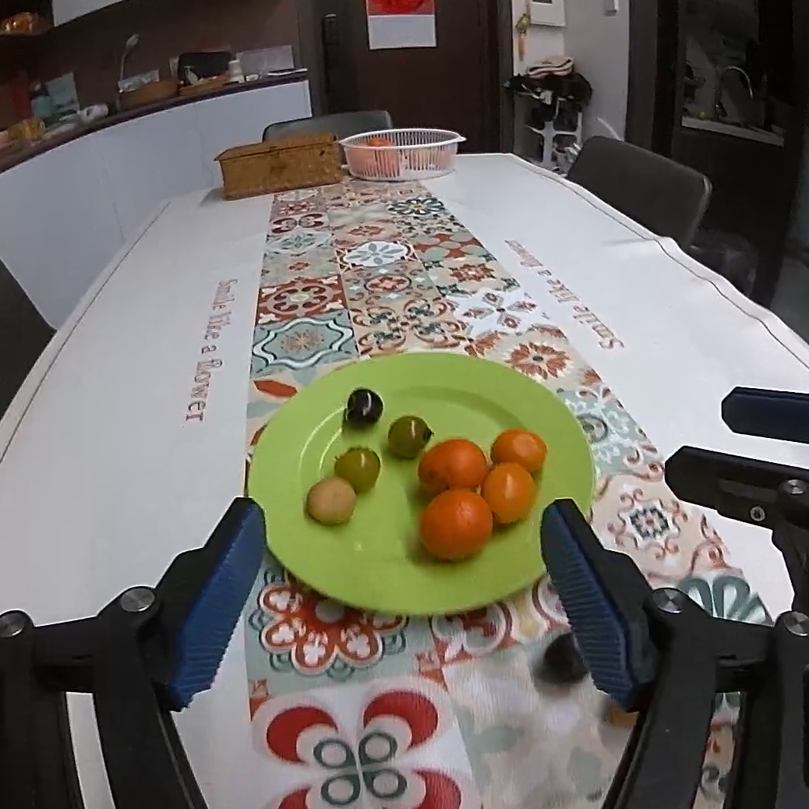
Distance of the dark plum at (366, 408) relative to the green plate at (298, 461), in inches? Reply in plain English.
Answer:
The distance from the green plate at (298, 461) to the dark plum at (366, 408) is 2.4 inches.
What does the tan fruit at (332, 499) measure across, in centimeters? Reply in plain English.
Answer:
Edge to edge, the tan fruit at (332, 499) spans 2.8 centimeters.
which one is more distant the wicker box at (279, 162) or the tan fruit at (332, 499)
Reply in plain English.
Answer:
Between the wicker box at (279, 162) and the tan fruit at (332, 499), the greater distance from the camera belongs to the wicker box.
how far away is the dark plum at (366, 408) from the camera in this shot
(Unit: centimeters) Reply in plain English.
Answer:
The dark plum at (366, 408) sits 33.6 centimeters from the camera.
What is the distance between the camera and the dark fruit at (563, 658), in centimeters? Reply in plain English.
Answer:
Along the camera's viewing axis, the dark fruit at (563, 658) is 19.0 centimeters out.
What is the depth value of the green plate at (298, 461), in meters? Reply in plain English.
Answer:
The range from the camera to the green plate at (298, 461) is 0.311 meters.
